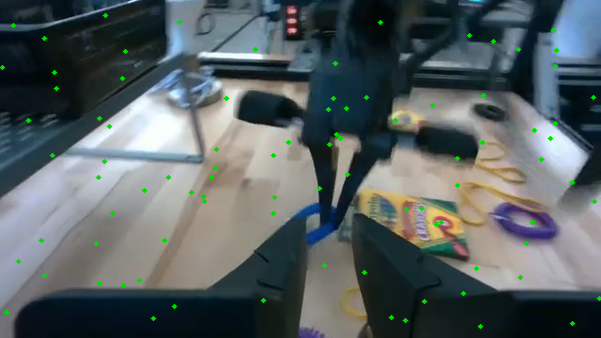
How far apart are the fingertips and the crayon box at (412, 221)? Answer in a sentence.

The fingertips are 20.8 centimeters from the crayon box at (412, 221).

